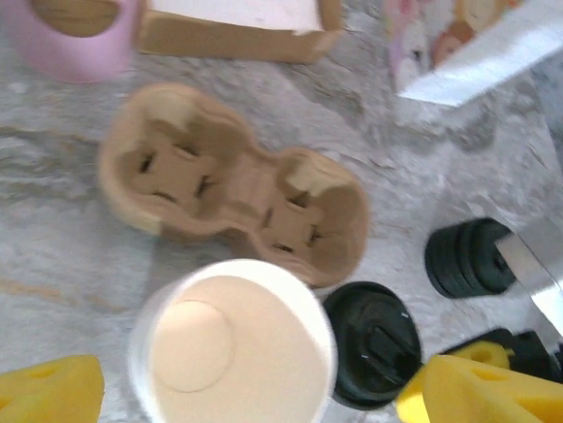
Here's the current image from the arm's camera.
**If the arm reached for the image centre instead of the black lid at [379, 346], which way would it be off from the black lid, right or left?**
left

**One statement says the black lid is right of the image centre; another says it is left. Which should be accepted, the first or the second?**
the first

